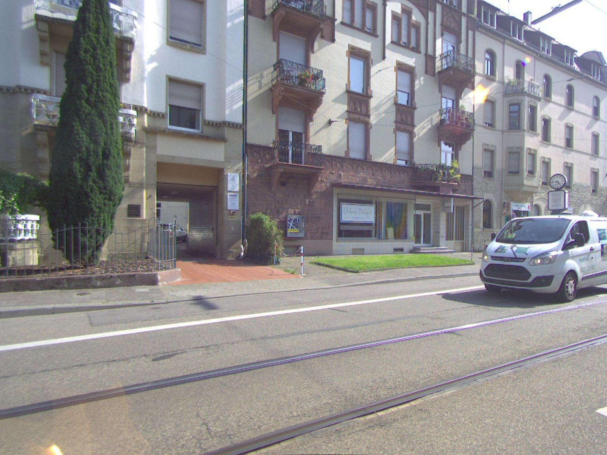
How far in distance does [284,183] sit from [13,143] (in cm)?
1023

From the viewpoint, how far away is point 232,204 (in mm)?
16829

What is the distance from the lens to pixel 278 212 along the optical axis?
18178mm

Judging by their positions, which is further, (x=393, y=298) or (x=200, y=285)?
(x=200, y=285)

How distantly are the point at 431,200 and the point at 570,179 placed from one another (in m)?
17.8

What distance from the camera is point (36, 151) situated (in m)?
12.9

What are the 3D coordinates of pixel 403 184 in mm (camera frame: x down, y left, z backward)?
(-2500, -6000, -22173)

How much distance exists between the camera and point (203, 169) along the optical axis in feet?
56.0

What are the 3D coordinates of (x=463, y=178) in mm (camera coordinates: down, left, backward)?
(-3189, -10911, -24871)

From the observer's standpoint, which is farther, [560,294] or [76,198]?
[76,198]

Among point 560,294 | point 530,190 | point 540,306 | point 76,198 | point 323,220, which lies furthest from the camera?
point 530,190

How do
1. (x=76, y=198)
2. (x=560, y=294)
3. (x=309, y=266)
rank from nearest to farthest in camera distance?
(x=560, y=294)
(x=76, y=198)
(x=309, y=266)

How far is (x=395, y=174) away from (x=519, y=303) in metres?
15.0

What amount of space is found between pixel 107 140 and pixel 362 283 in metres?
7.80

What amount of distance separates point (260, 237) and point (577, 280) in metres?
10.8

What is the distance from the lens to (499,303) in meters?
7.50

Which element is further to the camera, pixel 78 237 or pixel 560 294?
pixel 78 237

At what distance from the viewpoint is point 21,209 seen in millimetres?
9220

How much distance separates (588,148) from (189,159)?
37.1 m

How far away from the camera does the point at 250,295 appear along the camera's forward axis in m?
8.78

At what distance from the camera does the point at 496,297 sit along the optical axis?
27.9 ft

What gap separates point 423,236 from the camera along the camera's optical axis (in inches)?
970

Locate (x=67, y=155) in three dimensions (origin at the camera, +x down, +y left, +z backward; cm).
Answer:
(-165, 564, -935)
